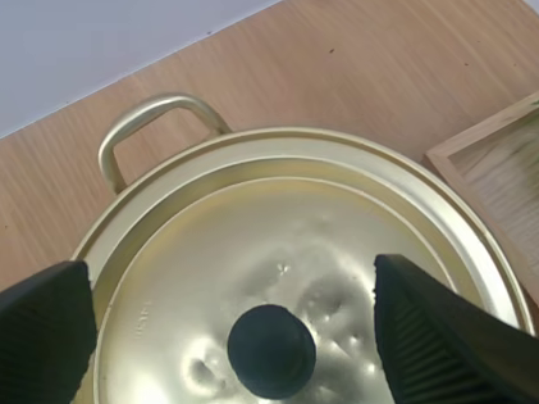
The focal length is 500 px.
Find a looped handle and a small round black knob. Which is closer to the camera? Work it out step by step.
Looped handle: pixel (135, 119), depth ≈ 19.4 cm
Small round black knob: pixel (272, 348), depth ≈ 14.6 cm
Compare the depths: 14.6 < 19.4
Closer: small round black knob
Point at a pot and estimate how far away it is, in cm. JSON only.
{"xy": [277, 216], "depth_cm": 19.3}
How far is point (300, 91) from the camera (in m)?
0.30
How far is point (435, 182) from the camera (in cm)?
18.9
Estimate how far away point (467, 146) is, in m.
0.25
